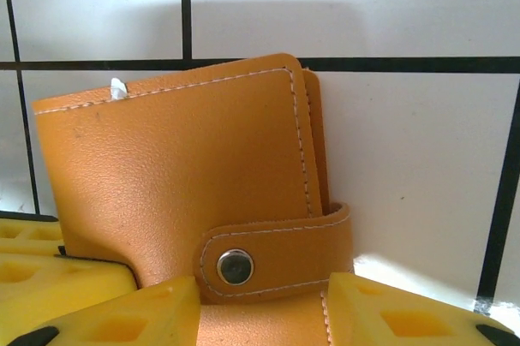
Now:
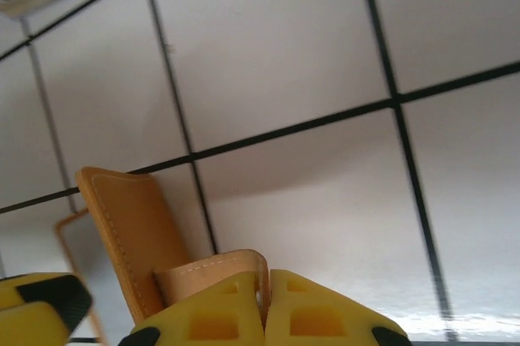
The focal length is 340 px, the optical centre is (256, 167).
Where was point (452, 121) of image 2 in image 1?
out of view
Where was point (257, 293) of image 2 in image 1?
on the gripper
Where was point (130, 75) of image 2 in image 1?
out of view
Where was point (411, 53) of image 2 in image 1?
out of view
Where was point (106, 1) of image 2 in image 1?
out of view
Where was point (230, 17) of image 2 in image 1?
out of view
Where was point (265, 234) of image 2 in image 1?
hidden
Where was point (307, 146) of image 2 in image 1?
[360, 96]
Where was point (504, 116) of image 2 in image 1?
out of view
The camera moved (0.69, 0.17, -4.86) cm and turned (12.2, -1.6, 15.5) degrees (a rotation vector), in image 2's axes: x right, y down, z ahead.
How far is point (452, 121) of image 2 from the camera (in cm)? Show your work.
Same point in image 1: out of view, so can't triangulate
Depth ≈ 12.4 cm
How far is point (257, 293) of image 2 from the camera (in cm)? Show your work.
Same point in image 1: it moves with the camera, so can't triangulate
Depth ≈ 7.7 cm
